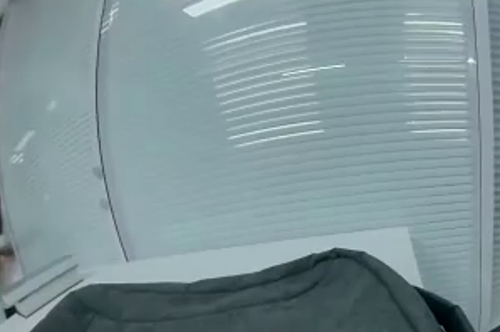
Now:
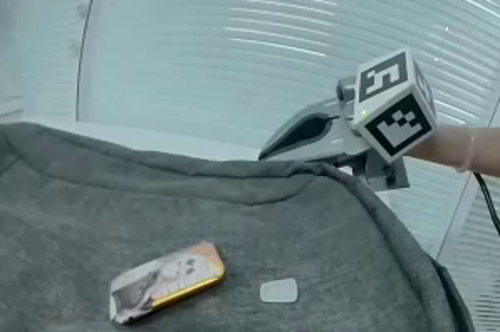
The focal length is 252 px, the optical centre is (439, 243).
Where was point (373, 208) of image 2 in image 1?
[378, 271]
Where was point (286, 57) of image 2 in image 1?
[283, 150]
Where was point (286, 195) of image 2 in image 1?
[313, 283]
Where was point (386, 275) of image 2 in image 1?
[395, 328]
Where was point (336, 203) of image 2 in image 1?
[351, 277]
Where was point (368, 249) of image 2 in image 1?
[379, 307]
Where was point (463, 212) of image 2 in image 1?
[493, 220]
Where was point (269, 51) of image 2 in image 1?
[267, 150]
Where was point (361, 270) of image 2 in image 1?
[376, 329]
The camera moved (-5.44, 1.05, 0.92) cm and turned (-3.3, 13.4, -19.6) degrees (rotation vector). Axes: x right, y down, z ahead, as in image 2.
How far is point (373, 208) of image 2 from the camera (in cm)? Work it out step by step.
Match in image 1: (378, 271)
Lens distortion: small
With the camera's turn undone = (378, 271) rotated by (3.3, -13.4, 19.6) degrees = (308, 224)
Parallax in x = 308 - 373 = -65 px
Pixels from centre = 308 - 439 = -131 px
Depth = (focal length * move right - pixels from centre * move ahead) / parallax = (252 * (-5.44) - (-131) * 0.92) / (-65) = (-1370.88 - (-120.52)) / (-65) = -1250.36 / (-65) = 19.2 cm
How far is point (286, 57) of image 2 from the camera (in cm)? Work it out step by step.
Match in image 1: (283, 150)
Lens distortion: too large to triangulate
Estimated depth: about 40.3 cm
